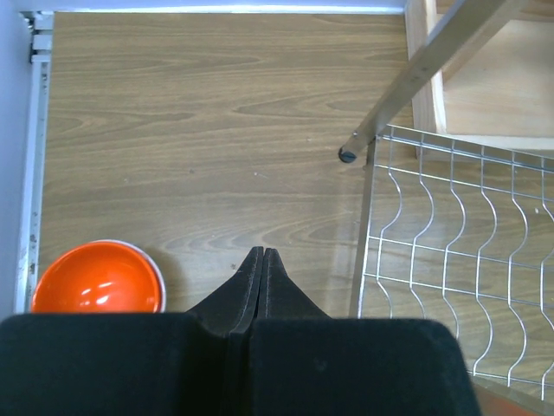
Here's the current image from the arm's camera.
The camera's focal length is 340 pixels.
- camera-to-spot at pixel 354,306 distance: 40 centimeters
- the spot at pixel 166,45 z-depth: 44 centimeters
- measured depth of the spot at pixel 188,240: 40 centimeters
